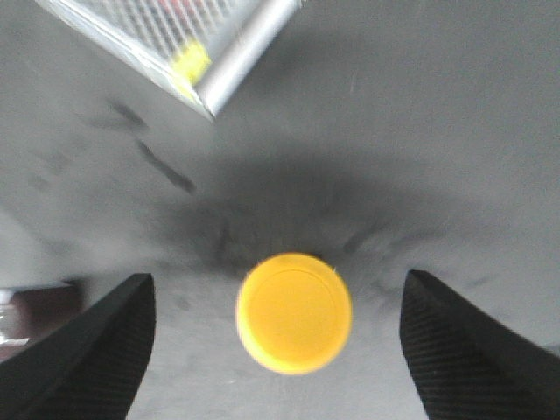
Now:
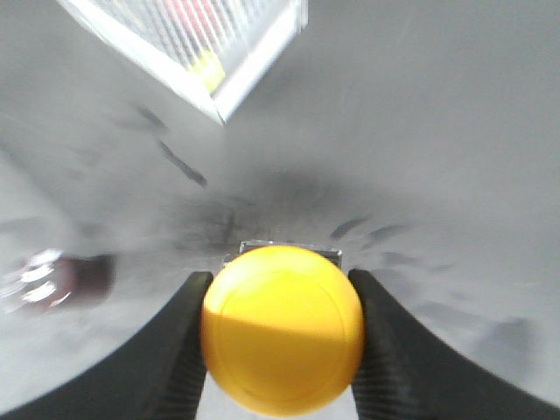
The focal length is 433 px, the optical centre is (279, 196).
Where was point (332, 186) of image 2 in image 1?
[342, 189]
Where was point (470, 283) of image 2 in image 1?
[511, 301]
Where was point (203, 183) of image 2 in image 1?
[191, 189]
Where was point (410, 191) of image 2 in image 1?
[436, 191]
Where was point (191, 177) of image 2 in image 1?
[176, 182]
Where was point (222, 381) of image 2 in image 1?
moved
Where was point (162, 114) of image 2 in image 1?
[140, 109]
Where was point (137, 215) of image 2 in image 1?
[115, 230]
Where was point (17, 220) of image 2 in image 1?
out of view
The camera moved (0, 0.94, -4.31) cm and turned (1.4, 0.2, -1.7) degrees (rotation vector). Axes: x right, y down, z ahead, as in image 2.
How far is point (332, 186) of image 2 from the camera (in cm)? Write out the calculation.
Match in image 1: (342, 189)
Lens distortion: small
With the camera's turn undone = (342, 189) rotated by (-1.4, -0.2, 1.7) degrees = (340, 201)
Disparity in y = 201 − 186 = 15 px
Pixels from centre = 201 − 196 = 5 px
Depth = (focal length × move down − pixels from centre × move ahead) ÷ disparity = (433 × 0.94 − 5 × (-4.31)) ÷ 15 = (407.02 − (-21.55)) ÷ 15 = 428.57 ÷ 15 = 28.6 cm
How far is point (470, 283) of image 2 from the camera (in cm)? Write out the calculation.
Match in image 1: (511, 301)
Lens distortion: small
With the camera's turn undone = (511, 301) rotated by (-1.4, -0.2, 1.7) degrees = (507, 319)
Disparity in x = 507 − 470 = 37 px
Pixels from centre = 507 − 279 = 228 px
Depth = (focal length × move right − pixels from centre × move ahead) ÷ disparity = (433 × 0 − 228 × (-4.31)) ÷ 37 = (0 − (-982.68)) ÷ 37 = 982.68 ÷ 37 = 26.6 cm
